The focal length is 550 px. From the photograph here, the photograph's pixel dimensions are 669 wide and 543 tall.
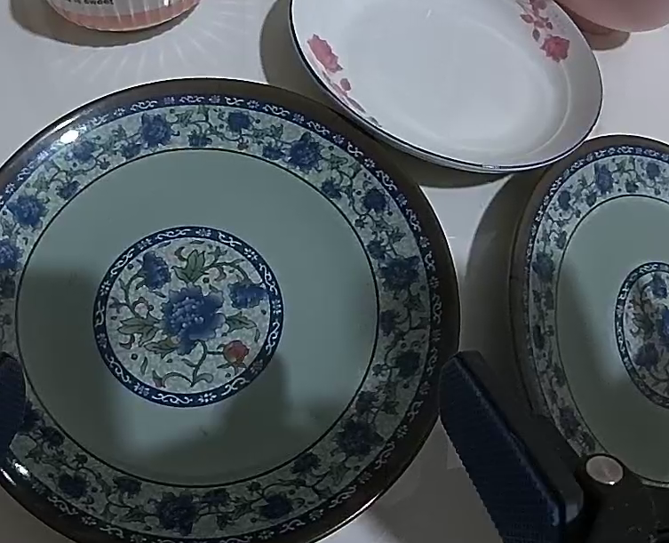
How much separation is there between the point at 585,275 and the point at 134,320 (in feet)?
0.65

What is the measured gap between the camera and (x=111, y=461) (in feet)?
0.57

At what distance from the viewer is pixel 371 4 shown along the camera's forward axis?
0.29 meters

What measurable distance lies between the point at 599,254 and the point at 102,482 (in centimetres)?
23.2

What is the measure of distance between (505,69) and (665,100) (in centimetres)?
13.3

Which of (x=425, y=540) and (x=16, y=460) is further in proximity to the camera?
(x=425, y=540)

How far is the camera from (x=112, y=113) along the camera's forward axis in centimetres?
21.9

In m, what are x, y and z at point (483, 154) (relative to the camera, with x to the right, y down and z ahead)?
(0.074, -0.055, 0.256)

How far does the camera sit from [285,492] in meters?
0.18

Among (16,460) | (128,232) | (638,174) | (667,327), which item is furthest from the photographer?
(638,174)

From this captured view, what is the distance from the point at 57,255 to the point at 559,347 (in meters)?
0.21

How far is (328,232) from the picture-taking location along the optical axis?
0.22 m

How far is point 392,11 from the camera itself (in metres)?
0.29

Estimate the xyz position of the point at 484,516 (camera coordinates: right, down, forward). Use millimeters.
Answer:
(62, 96, 195)

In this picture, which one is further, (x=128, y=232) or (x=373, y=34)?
(x=373, y=34)

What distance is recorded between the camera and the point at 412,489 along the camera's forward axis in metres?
0.20

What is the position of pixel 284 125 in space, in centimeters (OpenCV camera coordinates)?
(-2.1, -6.4, 23.3)

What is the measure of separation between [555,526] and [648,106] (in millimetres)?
323

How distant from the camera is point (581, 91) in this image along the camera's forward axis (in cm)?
26.5

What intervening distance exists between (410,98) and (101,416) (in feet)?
0.67

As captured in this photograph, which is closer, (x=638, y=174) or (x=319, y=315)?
(x=319, y=315)

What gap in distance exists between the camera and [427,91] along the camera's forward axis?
0.887ft

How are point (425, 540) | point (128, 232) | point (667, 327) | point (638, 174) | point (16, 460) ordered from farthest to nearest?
point (638, 174), point (667, 327), point (128, 232), point (425, 540), point (16, 460)
